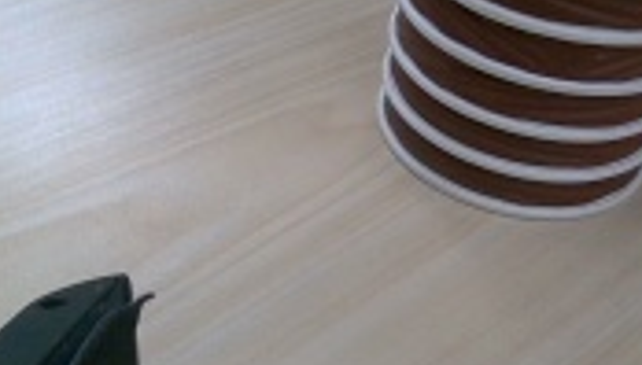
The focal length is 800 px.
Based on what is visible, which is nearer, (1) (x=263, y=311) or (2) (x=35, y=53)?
(1) (x=263, y=311)

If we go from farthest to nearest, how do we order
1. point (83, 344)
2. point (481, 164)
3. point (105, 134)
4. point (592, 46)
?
point (105, 134)
point (481, 164)
point (592, 46)
point (83, 344)

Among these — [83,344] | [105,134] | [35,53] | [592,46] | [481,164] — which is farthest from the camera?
[35,53]

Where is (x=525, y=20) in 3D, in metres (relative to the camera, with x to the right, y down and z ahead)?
(0.049, -0.038, 0.194)

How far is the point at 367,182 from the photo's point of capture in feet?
0.78

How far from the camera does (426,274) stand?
21.2 cm

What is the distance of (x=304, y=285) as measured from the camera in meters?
0.21

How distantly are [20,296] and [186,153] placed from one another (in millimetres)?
67

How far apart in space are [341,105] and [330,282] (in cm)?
7.8

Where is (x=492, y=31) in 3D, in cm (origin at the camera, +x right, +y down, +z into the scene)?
(4.3, -3.7, 20.3)

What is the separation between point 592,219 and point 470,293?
5.2 centimetres

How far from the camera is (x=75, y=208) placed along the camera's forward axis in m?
0.22

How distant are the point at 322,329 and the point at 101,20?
0.511ft

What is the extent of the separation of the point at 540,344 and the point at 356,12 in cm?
16.0

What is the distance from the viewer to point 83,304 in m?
0.09

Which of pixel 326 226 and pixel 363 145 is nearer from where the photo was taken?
pixel 326 226

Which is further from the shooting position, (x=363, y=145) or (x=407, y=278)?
(x=363, y=145)

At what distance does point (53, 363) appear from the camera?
7.8cm

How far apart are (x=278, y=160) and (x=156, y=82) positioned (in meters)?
0.05

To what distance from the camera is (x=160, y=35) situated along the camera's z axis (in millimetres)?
289

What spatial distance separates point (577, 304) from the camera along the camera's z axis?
0.21 m

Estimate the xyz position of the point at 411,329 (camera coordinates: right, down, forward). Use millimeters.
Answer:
(23, 37, 198)

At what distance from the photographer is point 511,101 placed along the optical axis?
0.21 metres
